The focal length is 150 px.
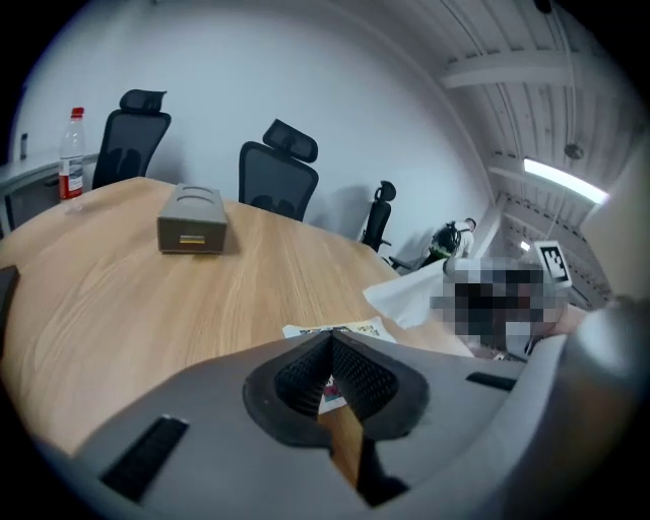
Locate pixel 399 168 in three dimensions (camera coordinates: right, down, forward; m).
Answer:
(0.833, -1.043, 1.519)

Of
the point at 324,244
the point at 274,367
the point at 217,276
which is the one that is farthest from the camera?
the point at 324,244

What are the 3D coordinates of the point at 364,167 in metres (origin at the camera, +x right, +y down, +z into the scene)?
(0.378, -0.940, 1.415)

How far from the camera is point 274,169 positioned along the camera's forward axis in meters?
0.793

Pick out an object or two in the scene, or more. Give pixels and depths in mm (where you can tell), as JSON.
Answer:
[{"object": "wipe", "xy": [411, 298], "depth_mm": 196}, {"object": "pack", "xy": [350, 330]}]

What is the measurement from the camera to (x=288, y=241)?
46.4 centimetres

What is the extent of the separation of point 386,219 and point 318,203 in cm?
67.6

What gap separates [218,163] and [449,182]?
2910 mm

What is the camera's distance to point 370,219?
5.212 ft

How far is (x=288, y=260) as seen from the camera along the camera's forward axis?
36.6 centimetres

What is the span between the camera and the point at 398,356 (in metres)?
0.066

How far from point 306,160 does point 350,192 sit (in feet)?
2.417

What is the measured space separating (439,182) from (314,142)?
1.951 m

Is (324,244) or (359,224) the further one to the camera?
(359,224)

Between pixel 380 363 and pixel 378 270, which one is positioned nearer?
pixel 380 363

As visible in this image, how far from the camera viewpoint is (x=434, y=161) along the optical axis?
158.2cm

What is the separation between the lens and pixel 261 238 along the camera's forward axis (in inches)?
15.61

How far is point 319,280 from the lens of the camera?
35.0cm
